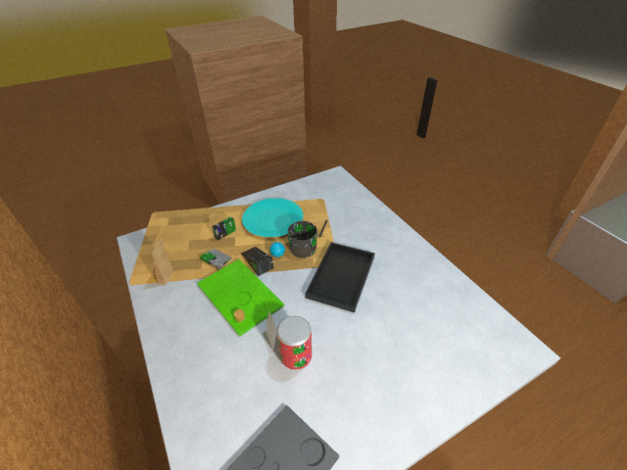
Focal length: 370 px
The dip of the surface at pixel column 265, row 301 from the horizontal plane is 0°.
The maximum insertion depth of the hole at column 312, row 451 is 0.009 m.
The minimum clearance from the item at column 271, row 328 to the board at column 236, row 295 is 0.027 m.
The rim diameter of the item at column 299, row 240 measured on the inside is 0.083 m.
